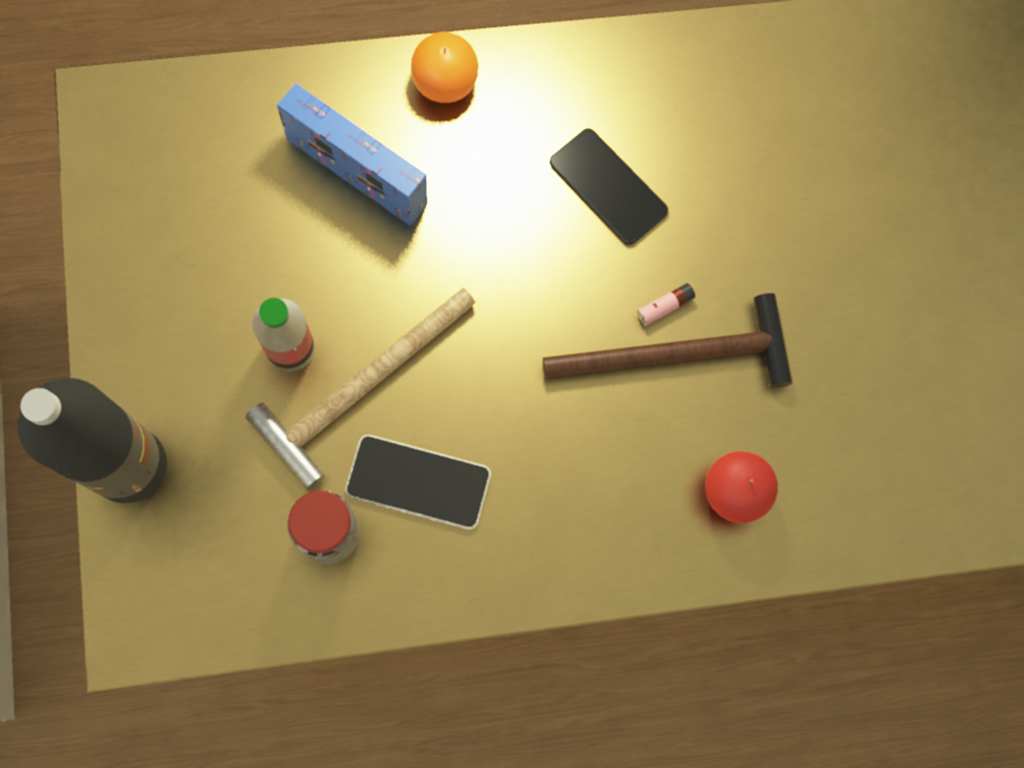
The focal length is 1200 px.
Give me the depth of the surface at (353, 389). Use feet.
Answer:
roughly 4.5 feet
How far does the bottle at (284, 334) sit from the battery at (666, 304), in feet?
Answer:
roughly 1.5 feet
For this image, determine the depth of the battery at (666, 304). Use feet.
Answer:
roughly 4.7 feet
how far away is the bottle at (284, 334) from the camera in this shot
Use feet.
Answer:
roughly 4.2 feet
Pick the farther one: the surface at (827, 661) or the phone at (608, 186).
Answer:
the surface at (827, 661)
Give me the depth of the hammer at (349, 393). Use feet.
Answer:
roughly 4.5 feet
